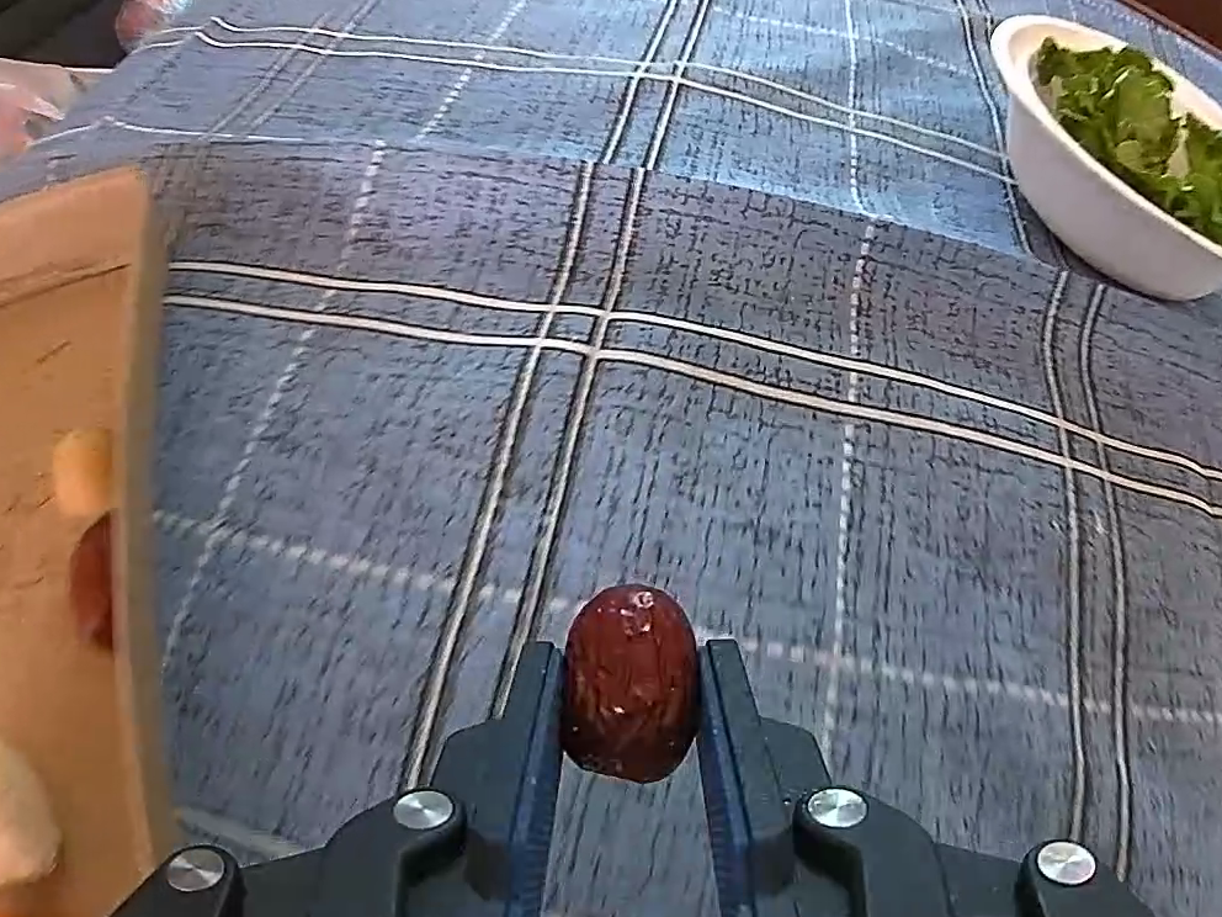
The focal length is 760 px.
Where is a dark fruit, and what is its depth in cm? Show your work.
Pixel: (633, 647)
Opposite edges: (625, 778), (637, 585)
Apparent span = √((637 - 625)² + (778 - 585)²) = 193 px
Physical span ≈ 3.1 cm
Depth = focal length × physical span / apparent span = 760 × 3.1 / 193 = 12.2 cm
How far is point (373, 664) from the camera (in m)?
0.160
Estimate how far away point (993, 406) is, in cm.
20.5
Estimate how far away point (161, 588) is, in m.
0.164
